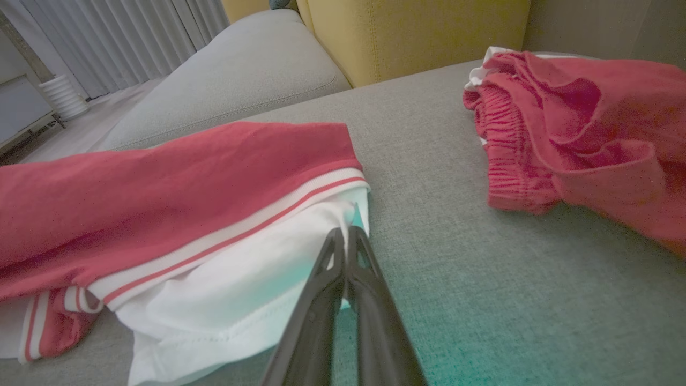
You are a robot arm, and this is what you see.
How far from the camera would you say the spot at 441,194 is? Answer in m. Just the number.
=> 0.162
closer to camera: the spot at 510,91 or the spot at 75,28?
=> spot at 510,91
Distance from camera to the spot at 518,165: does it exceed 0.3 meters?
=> no
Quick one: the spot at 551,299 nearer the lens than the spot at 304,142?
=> yes
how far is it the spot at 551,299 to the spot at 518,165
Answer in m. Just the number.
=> 0.066
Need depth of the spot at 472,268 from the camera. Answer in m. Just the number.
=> 0.126
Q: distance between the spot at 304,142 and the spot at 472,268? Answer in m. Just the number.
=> 0.116
